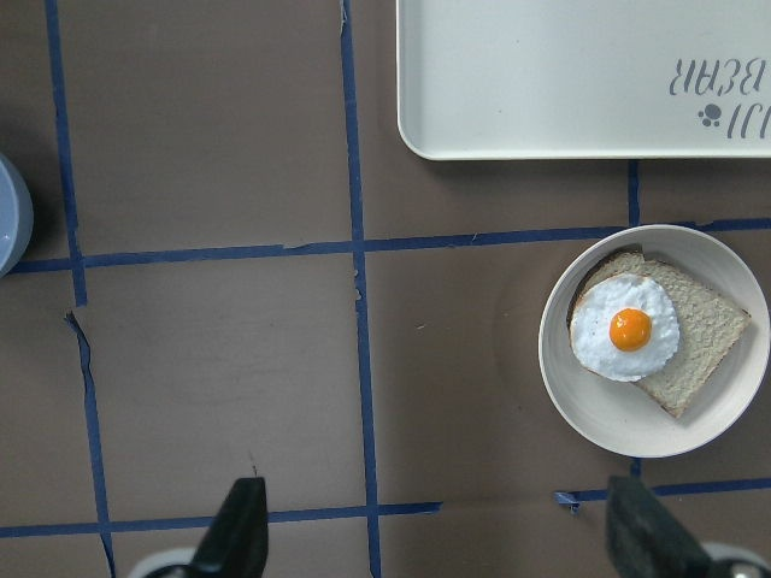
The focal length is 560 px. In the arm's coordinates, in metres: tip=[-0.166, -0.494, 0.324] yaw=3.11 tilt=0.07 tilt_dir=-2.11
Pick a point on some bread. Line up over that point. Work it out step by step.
Bread: at (713, 322)
Spot straight below the gripper: (393, 337)
Offset right in the picture: about 0.271 m
Offset up in the picture: about 0.012 m
Picture right, in the arm's axes = (cos(yaw), sin(yaw)) = (cos(3.11), sin(3.11)) = (-1.000, 0.032)
Picture up, in the arm's axes = (-sin(yaw), cos(yaw)) = (-0.032, -1.000)
Move = offset right * picture right + offset up * picture up = 0.271 * (-1.000, 0.032) + 0.012 * (-0.032, -1.000) = (-0.271, -0.003) m
Target = tip + move = (-0.166, -0.494) + (-0.271, -0.003) = (-0.437, -0.497) m
Distance to move = sqrt((-0.271)^2 + (-0.003)^2) = 0.271 m
Lined up before moving (within 0.02 m)? 0.271 >= 0.02, so no
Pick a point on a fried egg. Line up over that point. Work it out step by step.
Fried egg: at (624, 328)
Spot straight below the gripper: (393, 337)
Offset right in the picture: about 0.188 m
Offset up in the picture: about 0.010 m
Picture right, in the arm's axes = (cos(yaw), sin(yaw)) = (cos(3.11), sin(3.11)) = (-1.000, 0.032)
Picture up, in the arm's axes = (-sin(yaw), cos(yaw)) = (-0.032, -1.000)
Move = offset right * picture right + offset up * picture up = 0.188 * (-1.000, 0.032) + 0.010 * (-0.032, -1.000) = (-0.188, -0.004) m
Target = tip + move = (-0.166, -0.494) + (-0.188, -0.004) = (-0.354, -0.498) m
Distance to move = sqrt((-0.188)^2 + (-0.004)^2) = 0.188 m
Lined up before moving (within 0.02 m)? 0.188 >= 0.02, so no
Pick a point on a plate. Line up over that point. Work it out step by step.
Plate: at (614, 414)
Spot straight below the gripper: (393, 337)
Offset right in the picture: about 0.195 m
Offset up in the picture: about -0.072 m
Picture right, in the arm's axes = (cos(yaw), sin(yaw)) = (cos(3.11), sin(3.11)) = (-1.000, 0.032)
Picture up, in the arm's axes = (-sin(yaw), cos(yaw)) = (-0.032, -1.000)
Move = offset right * picture right + offset up * picture up = 0.195 * (-1.000, 0.032) + (-0.072) * (-0.032, -1.000) = (-0.193, 0.078) m
Target = tip + move = (-0.166, -0.494) + (-0.193, 0.078) = (-0.359, -0.416) m
Distance to move = sqrt((-0.193)^2 + 0.078^2) = 0.208 m
Lined up before moving (within 0.02 m)? 0.208 >= 0.02, so no
